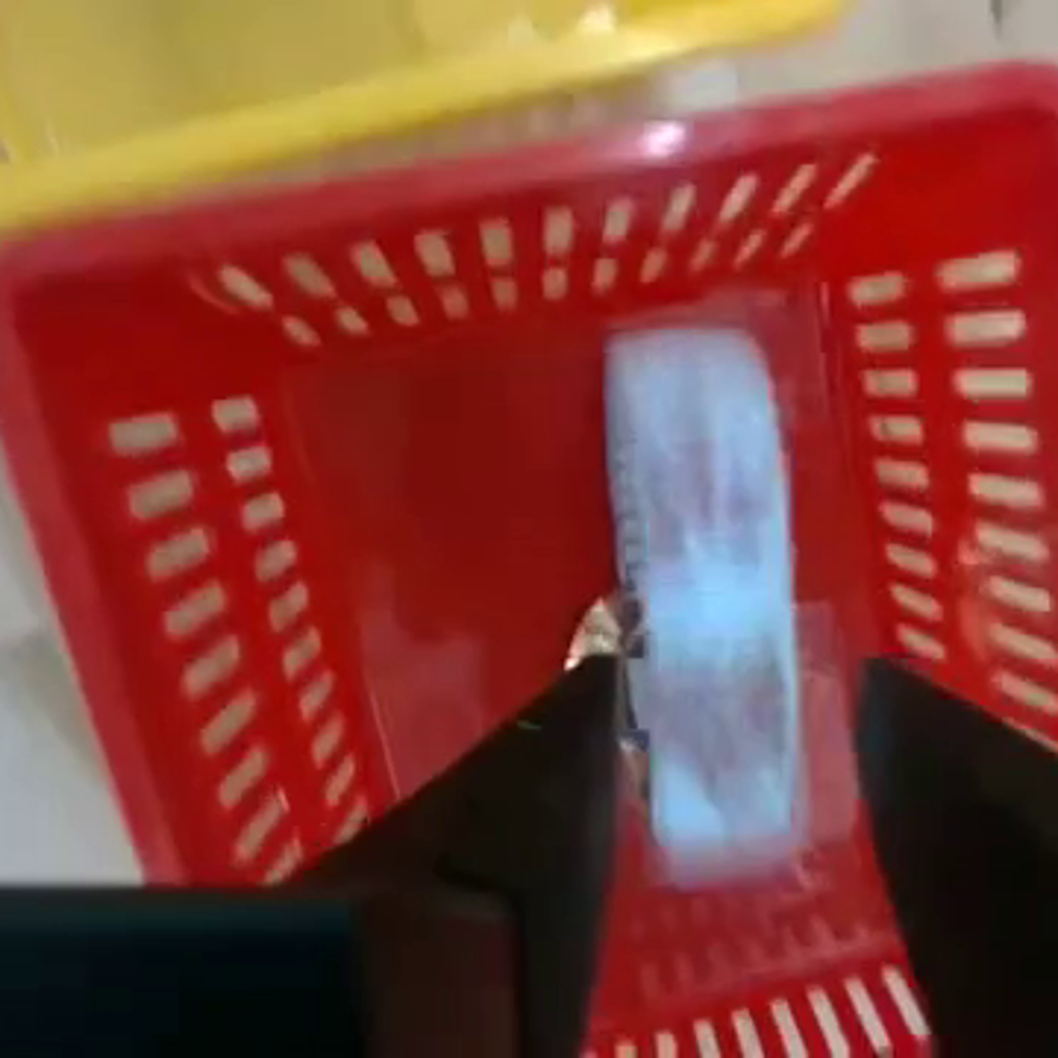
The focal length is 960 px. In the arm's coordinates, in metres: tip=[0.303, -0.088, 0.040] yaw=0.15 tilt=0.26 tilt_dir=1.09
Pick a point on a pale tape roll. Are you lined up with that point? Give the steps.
Pale tape roll: pixel (709, 636)
Going straight down, the gripper lands at: (717, 660)
Error right in the image: about -0.002 m
Error up in the image: about 0.003 m
Image right, in the arm's axes = (cos(yaw), sin(yaw)) = (cos(0.15), sin(0.15)) = (0.989, 0.149)
Image up, in the arm's axes = (-sin(yaw), cos(yaw)) = (-0.149, 0.989)
Move = error right * image right + error up * image up = -0.002 * (0.989, 0.149) + 0.003 * (-0.149, 0.989) = (-0.002, 0.003) m
Target = tip + move = (0.303, -0.088) + (-0.002, 0.003) = (0.301, -0.085) m
Distance to move = sqrt((-0.002)^2 + 0.003^2) = 0.004 m
Lined up (within 0.02 m)? 0.004 < 0.02, so yes
